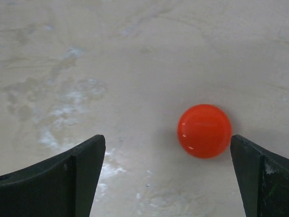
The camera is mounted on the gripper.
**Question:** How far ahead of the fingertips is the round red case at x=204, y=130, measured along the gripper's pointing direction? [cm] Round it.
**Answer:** 3

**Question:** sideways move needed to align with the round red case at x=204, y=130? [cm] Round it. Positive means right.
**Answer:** 3

